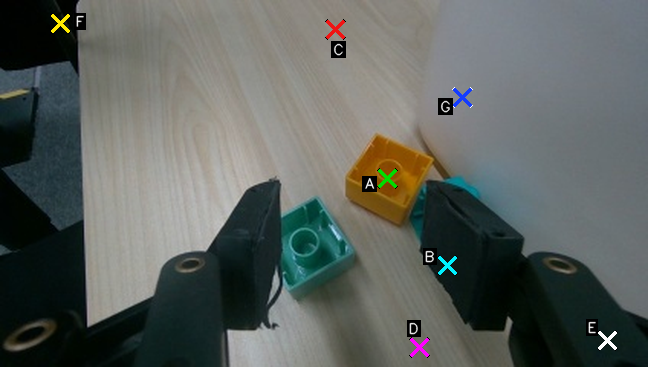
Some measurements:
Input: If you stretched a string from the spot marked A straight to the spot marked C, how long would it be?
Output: 0.145 m
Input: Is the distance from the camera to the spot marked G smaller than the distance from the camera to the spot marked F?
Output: Yes
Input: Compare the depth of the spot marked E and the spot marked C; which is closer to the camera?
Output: The spot marked E
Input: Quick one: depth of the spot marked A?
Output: 0.166 m
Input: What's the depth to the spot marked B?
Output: 0.076 m
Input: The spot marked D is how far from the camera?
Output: 0.139 m
